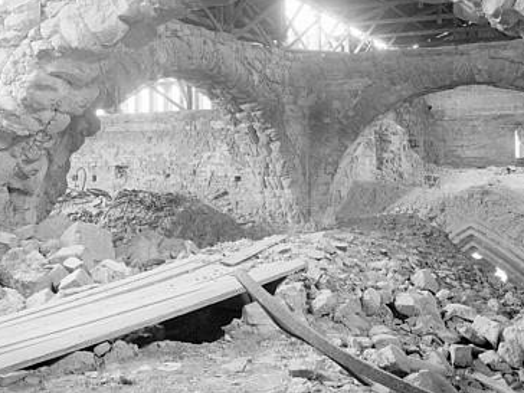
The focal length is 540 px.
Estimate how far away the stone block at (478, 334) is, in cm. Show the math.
Edges: (463, 323), (500, 341)
Real size: about 25.6 cm
Size in the image = sqrt((500 - 463)^2 + (341 - 323)^2) = 41 px
Distance from the camera = focal length * real size / size in the image = 540 * 25.6 / 41 = 337.2 cm
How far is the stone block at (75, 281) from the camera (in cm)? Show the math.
Edges: (57, 289), (91, 276)
Real size: about 24.5 cm
Size in the image = sqrt((91 - 57)^2 + (289 - 276)^2) = 36 px
Distance from the camera = focal length * real size / size in the image = 540 * 24.5 / 36 = 367.5 cm
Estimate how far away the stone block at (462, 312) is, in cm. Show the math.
Edges: (444, 310), (477, 313)
Real size: about 23.3 cm
Size in the image = sqrt((477 - 444)^2 + (313 - 310)^2) = 33 px
Distance from the camera = focal length * real size / size in the image = 540 * 23.3 / 33 = 381.3 cm
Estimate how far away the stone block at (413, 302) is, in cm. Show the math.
Edges: (393, 305), (437, 302)
Real size: about 29.7 cm
Size in the image = sqrt((437 - 393)^2 + (305 - 302)^2) = 44 px
Distance from the camera = focal length * real size / size in the image = 540 * 29.7 / 44 = 364.5 cm
